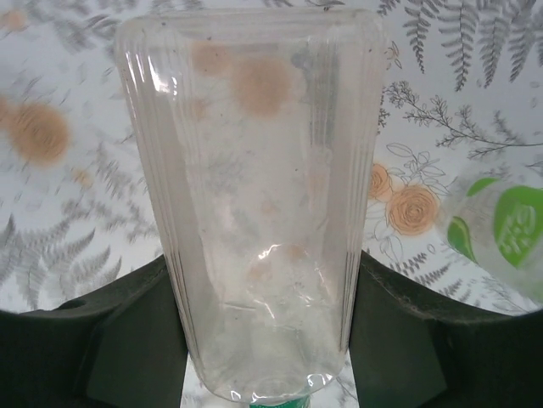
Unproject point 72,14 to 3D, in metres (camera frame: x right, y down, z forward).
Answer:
(-0.140, -0.131, 0.230)

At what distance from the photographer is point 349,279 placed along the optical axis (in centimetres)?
11.3

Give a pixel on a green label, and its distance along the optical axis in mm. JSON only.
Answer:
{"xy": [501, 224], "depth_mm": 186}

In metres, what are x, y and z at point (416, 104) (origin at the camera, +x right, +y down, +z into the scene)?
(0.103, -0.071, 0.239)

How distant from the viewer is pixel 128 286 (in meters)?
0.090

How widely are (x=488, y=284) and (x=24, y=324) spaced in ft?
1.028

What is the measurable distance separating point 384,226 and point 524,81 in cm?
14.1

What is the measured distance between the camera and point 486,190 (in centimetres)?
21.2

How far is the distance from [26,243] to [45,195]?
0.153 ft

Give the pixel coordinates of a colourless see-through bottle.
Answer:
(255,170)

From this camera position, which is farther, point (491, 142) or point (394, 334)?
point (491, 142)

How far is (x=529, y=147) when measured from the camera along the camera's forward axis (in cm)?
24.4

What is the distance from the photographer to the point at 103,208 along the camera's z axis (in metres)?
0.264

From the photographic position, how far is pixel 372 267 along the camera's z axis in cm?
10.6

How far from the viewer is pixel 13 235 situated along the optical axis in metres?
0.271

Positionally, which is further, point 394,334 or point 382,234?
point 382,234

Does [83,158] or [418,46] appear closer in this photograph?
[418,46]

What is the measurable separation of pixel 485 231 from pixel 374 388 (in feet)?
0.479

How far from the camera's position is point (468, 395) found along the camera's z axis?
55mm
